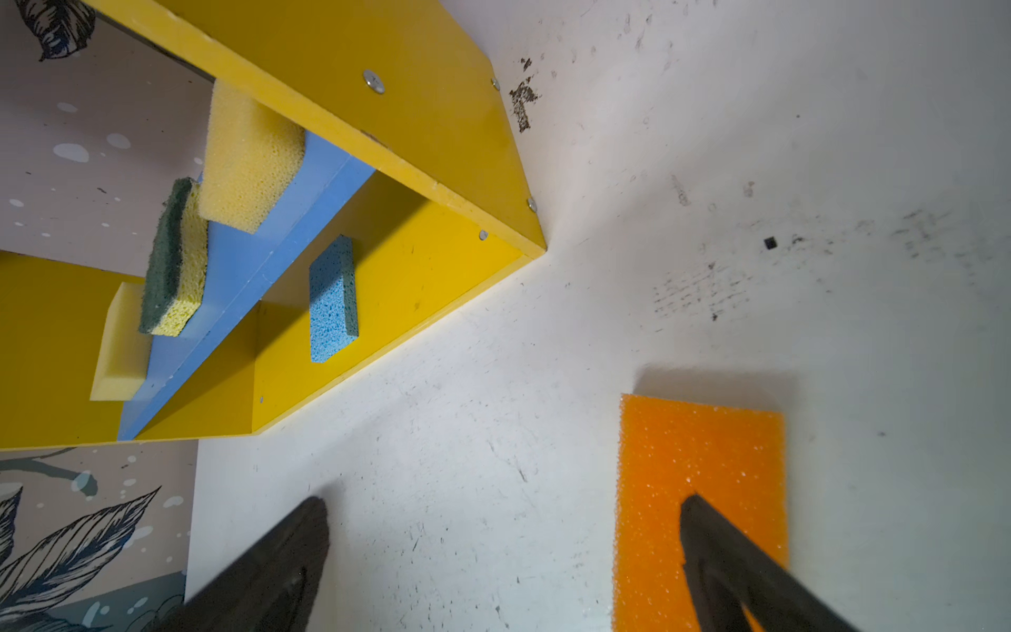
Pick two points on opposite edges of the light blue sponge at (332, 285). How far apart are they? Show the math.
Physical span ≈ 12.2 cm
Opposite edges: (332, 243), (334, 354)
Span in the image = √((334 − 332)² + (354 − 243)²) = 111 px
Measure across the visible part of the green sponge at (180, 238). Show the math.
Physical span ≈ 12.4 cm
Opposite edges: (166, 335), (190, 178)
Span in the image = √((190 − 166)² + (335 − 178)²) = 159 px
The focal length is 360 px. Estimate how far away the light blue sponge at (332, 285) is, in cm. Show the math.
Distance from the camera = focal length × physical span / span in the image = 360 × 12.2 / 111 = 39.6 cm
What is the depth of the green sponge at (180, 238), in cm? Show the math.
Distance from the camera = focal length × physical span / span in the image = 360 × 12.4 / 159 = 28.1 cm
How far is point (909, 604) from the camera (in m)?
0.13
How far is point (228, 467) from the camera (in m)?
0.56
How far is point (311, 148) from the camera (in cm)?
18.2
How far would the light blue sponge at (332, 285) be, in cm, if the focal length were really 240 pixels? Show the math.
Distance from the camera = focal length × physical span / span in the image = 240 × 12.2 / 111 = 26.4 cm
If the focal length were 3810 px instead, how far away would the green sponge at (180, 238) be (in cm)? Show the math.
Distance from the camera = focal length × physical span / span in the image = 3810 × 12.4 / 159 = 297.1 cm
